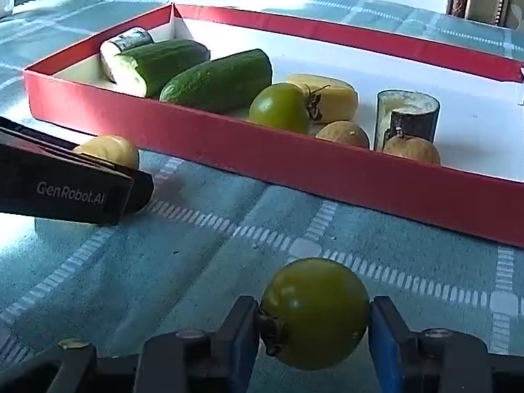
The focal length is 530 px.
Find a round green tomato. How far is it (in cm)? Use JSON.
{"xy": [315, 300], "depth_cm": 13.3}
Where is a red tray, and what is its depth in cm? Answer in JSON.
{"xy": [491, 186], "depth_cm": 22.9}
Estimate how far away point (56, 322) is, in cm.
18.0
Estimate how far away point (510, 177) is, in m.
0.30
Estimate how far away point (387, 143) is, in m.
0.27
